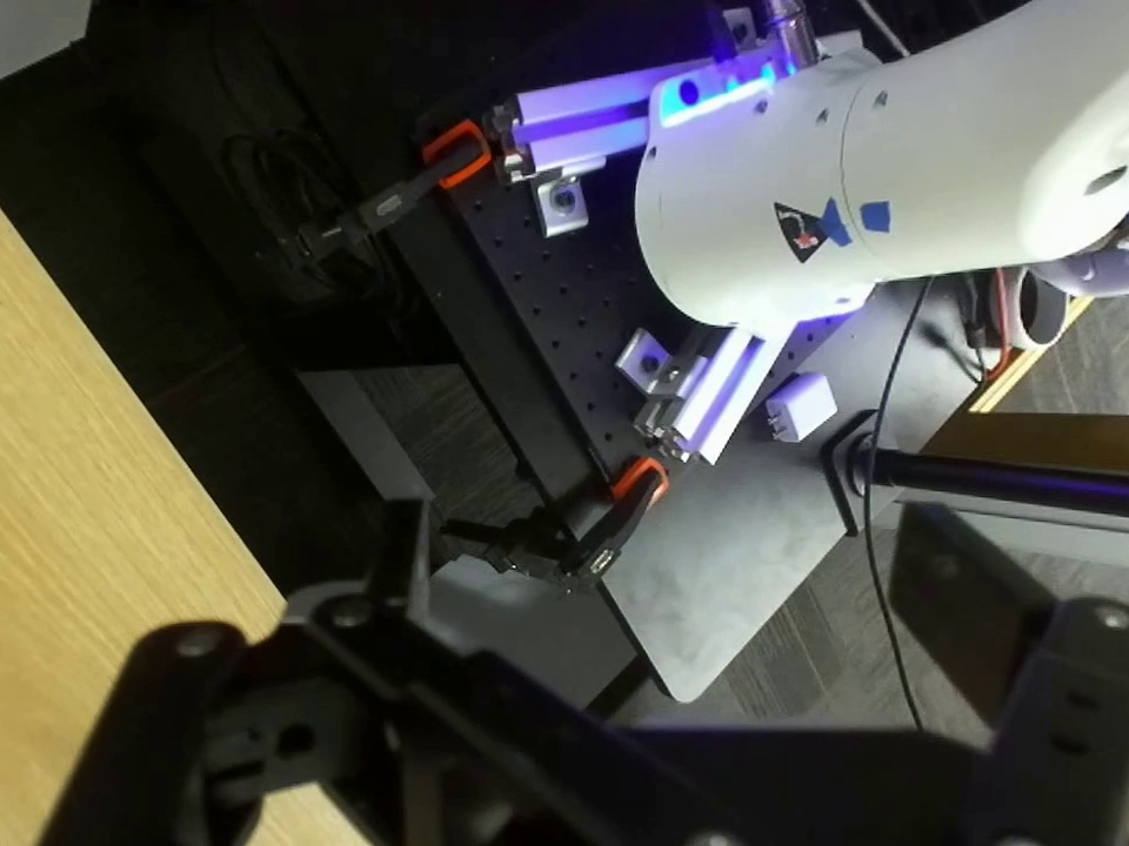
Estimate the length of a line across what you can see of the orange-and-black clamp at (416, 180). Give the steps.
True size ≈ 13.8 cm
Endpoints: (303, 252), (485, 137)
Size in the image = √((485 − 303)² + (252 − 137)²) = 215 px
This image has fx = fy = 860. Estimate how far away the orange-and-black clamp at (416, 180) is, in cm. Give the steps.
Distance from the camera = focal length × true size ÷ size in the image = 860 × 13.8 ÷ 215 = 55.2 cm
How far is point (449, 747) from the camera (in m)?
0.089
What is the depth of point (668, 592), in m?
0.655
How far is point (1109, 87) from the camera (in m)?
0.336
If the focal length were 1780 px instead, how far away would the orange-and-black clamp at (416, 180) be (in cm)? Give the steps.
Distance from the camera = focal length × true size ÷ size in the image = 1780 × 13.8 ÷ 215 = 114.3 cm
